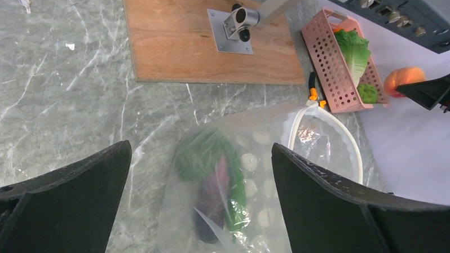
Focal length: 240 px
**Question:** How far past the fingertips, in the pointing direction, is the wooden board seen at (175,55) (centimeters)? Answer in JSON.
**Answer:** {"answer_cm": 28.1}

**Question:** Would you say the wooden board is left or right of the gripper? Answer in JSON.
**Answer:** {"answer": "left"}

